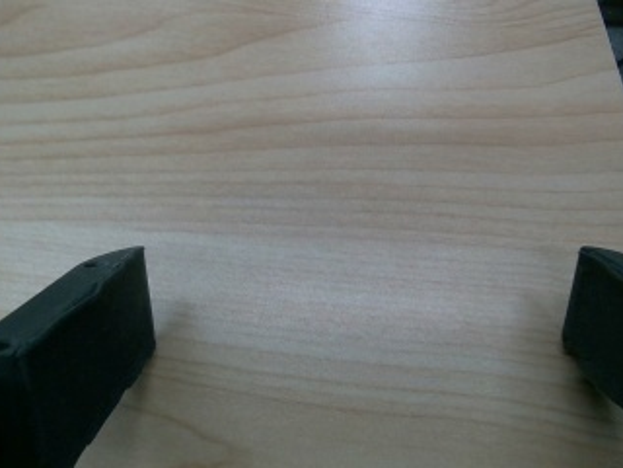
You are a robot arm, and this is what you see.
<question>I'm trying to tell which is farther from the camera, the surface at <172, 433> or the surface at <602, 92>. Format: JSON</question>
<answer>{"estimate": "surface at <602, 92>"}</answer>
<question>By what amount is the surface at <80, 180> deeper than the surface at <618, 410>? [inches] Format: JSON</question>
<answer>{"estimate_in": 1.3}</answer>
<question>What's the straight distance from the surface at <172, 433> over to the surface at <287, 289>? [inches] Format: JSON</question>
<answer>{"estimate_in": 1.6}</answer>
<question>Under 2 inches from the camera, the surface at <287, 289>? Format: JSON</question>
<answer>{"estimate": false}</answer>
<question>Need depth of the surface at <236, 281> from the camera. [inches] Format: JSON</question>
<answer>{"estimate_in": 4.1}</answer>
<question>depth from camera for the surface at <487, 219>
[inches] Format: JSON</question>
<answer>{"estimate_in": 4.3}</answer>
